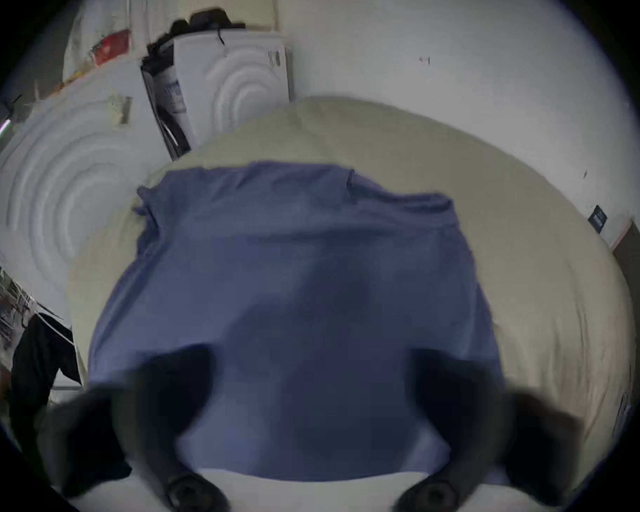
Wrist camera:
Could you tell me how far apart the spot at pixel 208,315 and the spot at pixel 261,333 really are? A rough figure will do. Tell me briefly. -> Around 0.05 meters, point to point.
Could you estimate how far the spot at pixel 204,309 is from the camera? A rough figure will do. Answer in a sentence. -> It's about 0.14 meters away.
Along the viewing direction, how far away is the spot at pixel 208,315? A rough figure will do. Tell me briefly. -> 0.14 meters.
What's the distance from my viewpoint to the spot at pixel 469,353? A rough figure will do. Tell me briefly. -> Depth: 0.11 meters.
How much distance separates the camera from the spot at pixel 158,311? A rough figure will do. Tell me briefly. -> 0.14 meters, roughly.
